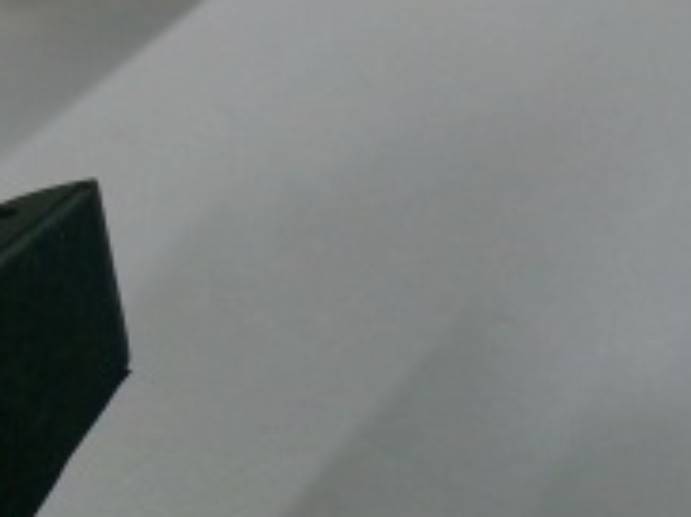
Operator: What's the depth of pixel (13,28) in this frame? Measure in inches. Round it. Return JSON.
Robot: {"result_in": 8}
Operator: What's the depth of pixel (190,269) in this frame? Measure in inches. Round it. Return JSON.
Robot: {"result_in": 6}
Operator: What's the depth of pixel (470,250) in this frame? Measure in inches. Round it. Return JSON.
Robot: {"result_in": 6}
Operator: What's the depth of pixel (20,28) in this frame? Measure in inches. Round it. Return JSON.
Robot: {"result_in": 8}
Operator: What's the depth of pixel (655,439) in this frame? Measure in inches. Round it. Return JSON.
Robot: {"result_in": 5}
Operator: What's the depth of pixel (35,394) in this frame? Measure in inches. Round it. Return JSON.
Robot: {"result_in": 3}
